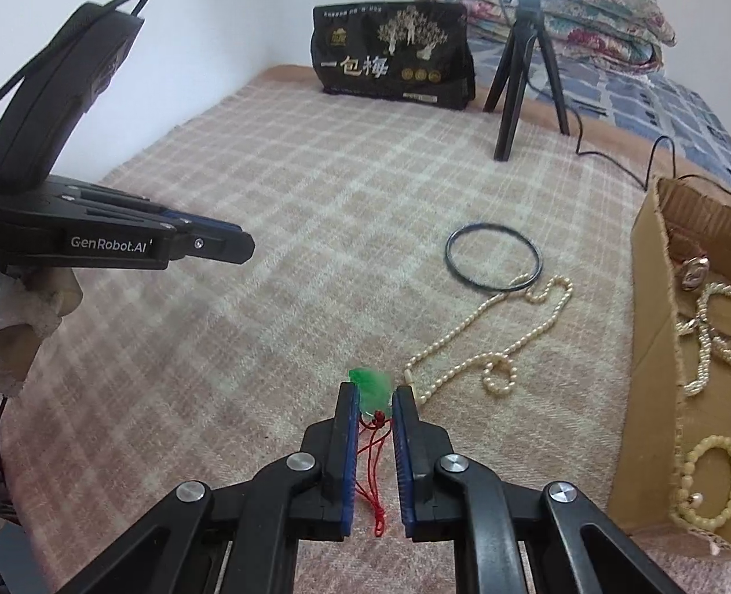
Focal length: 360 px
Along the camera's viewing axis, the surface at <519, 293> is 22 centimeters out.
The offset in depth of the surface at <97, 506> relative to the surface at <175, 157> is -26 centimeters.
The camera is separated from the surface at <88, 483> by 16 centimeters.
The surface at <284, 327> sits 22 centimeters from the camera.
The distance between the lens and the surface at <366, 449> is 17 centimeters.
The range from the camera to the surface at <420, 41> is 37 centimeters.
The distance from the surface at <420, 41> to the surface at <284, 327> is 40 centimeters.
